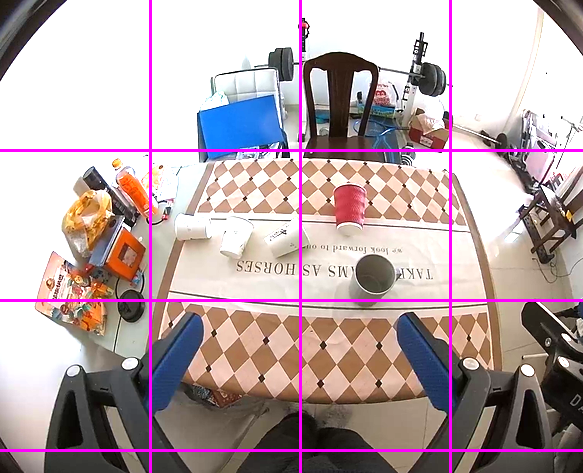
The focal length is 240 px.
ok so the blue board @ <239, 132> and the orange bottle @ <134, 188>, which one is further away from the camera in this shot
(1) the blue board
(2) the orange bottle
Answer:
(1) the blue board
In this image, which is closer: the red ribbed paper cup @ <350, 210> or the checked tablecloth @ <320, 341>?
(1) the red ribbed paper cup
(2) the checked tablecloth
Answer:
(2) the checked tablecloth
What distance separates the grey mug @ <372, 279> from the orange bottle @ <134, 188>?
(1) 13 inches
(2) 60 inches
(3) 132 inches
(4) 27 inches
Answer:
(4) 27 inches
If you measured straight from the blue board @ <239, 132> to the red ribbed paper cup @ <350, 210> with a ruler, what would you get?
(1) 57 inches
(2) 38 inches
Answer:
(2) 38 inches
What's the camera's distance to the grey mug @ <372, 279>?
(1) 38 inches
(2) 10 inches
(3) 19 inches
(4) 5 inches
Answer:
(3) 19 inches
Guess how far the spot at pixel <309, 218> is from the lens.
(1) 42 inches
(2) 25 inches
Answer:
(2) 25 inches
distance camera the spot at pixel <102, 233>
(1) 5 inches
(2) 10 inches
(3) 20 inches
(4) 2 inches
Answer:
(3) 20 inches
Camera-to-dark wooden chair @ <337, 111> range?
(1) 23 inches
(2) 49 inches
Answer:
(2) 49 inches
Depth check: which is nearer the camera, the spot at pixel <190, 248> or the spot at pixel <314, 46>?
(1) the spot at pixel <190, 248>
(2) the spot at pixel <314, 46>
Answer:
(1) the spot at pixel <190, 248>
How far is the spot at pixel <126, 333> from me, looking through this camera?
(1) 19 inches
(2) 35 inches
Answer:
(1) 19 inches
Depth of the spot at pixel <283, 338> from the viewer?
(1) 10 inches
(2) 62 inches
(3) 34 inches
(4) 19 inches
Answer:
(4) 19 inches
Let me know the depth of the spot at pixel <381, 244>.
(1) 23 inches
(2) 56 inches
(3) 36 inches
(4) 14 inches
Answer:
(1) 23 inches
